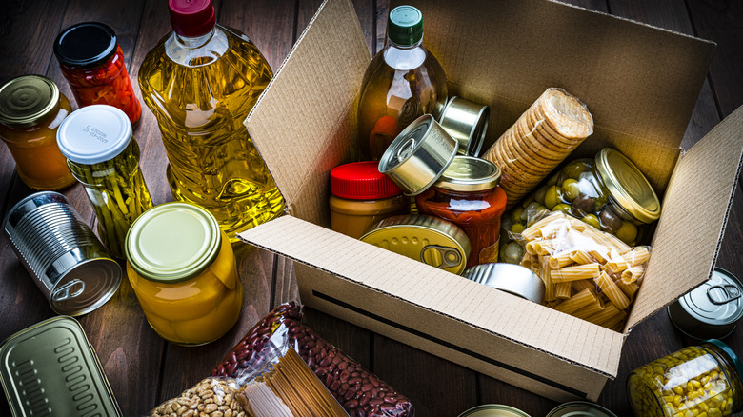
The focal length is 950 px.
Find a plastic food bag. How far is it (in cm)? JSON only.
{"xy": [584, 268], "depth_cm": 77.1}
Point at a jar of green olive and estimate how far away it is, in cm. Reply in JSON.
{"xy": [591, 199], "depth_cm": 82.3}
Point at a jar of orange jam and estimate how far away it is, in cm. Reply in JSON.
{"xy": [184, 273], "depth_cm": 73.3}
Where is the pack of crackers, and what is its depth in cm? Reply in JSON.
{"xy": [539, 141], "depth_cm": 80.9}
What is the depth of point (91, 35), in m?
0.851
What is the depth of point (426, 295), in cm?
69.1
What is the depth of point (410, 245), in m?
0.794
